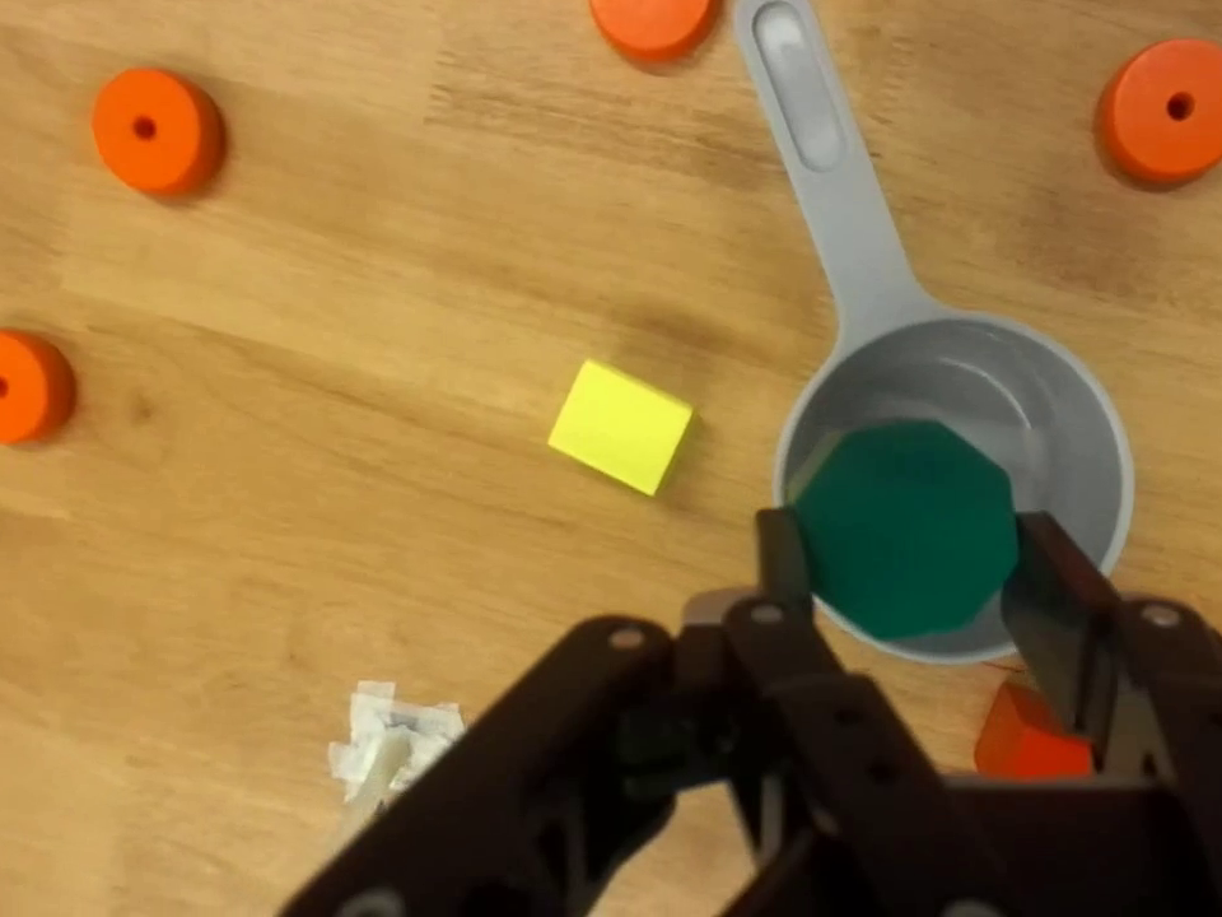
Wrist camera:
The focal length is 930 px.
The green octagonal block seen at x=903, y=497 measures 37 mm across.
The yellow block seen at x=620, y=426 lies at roughly 261 mm from the camera.
A gripper closing on the yellow block seen at x=620, y=426 needs an opening of about 35 mm.
distance from the grey cup seen at x=1113, y=419 to the yellow block seen at x=620, y=426 is roughly 127 mm
